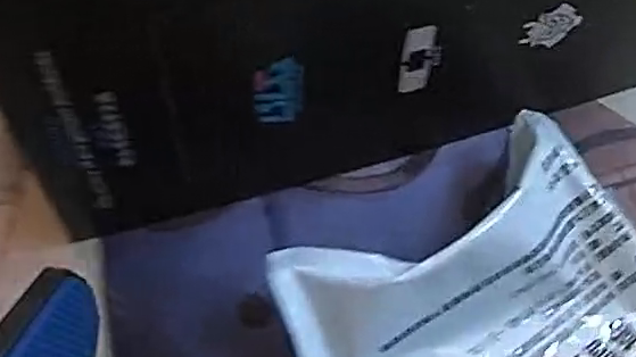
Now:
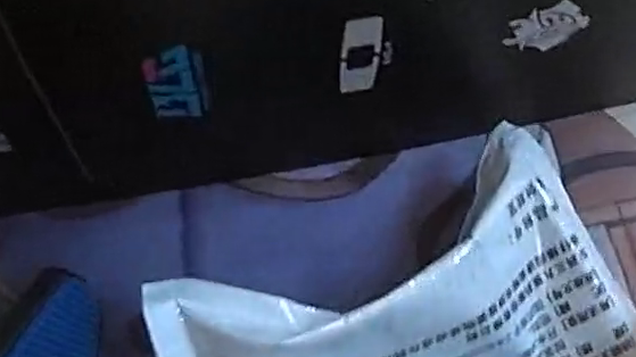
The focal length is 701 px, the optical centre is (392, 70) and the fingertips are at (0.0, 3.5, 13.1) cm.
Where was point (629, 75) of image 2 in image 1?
[614, 67]
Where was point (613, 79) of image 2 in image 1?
[602, 72]
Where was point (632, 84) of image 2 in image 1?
[616, 75]
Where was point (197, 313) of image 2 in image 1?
[312, 273]
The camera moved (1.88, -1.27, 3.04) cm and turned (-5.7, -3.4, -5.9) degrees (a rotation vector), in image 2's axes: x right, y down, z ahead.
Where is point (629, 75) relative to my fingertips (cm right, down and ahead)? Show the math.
Same point in image 1: (614, 67)
Lens distortion: small
Without the rotation = (614, 67) rotated by (5.7, 3.4, 5.9) degrees = (664, 22)
Disparity in y = 22 − 75 = -53 px
Pixels from centre = 22 − 70 = -48 px
Depth = (focal length × move down − pixels from centre × move ahead) / disparity = (701 × (-1.27) − (-48) × 3.04) / (-53) = (-890.27 − (-145.92)) / (-53) = -744.35 / (-53) = 14.0 cm
Right of the camera ≈ 4.9 cm
Down from the camera ≈ 0.1 cm
From the fingertips = (right, down, depth) − fingertips = (4.9, 0.1, 14.0) − (0.0, 3.5, 13.1) = (4.9, -3.4, 0.9) cm
Between the fingers? no
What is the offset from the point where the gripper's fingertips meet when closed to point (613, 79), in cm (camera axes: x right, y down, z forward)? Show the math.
Same point in image 1: (602, 72)
Lens distortion: small
Without the rotation = (602, 72) rotated by (5.7, 3.4, 5.9) degrees = (651, 26)
Disparity in y = 26 − 79 = -53 px
Pixels from centre = 26 − 70 = -44 px
Depth = (focal length × move down − pixels from centre × move ahead) / disparity = (701 × (-1.27) − (-44) × 3.04) / (-53) = (-890.27 − (-133.76)) / (-53) = -756.51 / (-53) = 14.3 cm
Right of the camera ≈ 4.7 cm
Down from the camera ≈ 0.2 cm
From the fingertips = (right, down, depth) − fingertips = (4.7, 0.2, 14.3) − (0.0, 3.5, 13.1) = (4.7, -3.3, 1.2) cm
Between the fingers? no
